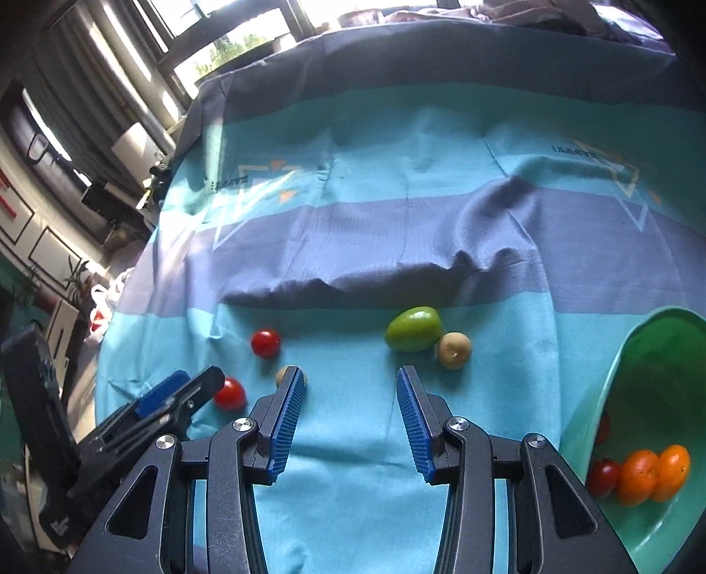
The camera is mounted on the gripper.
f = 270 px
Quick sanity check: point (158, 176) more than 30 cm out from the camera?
yes
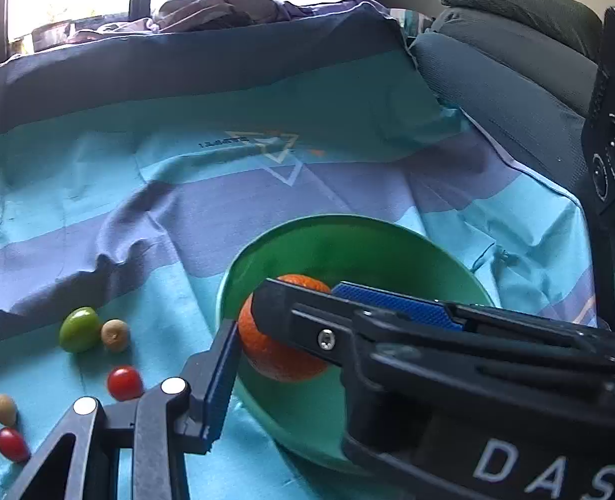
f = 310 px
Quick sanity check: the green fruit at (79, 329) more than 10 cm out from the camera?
yes
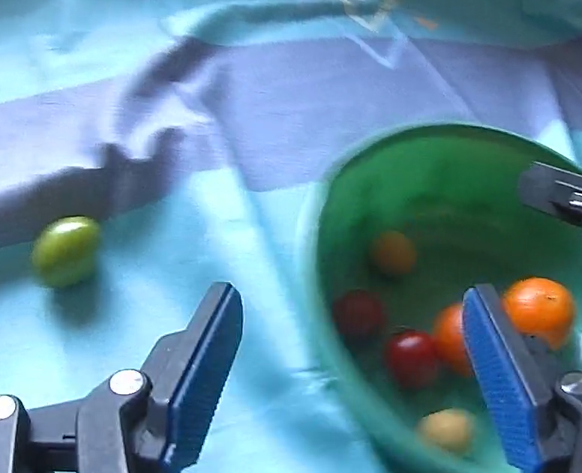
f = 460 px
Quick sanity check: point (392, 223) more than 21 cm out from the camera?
yes
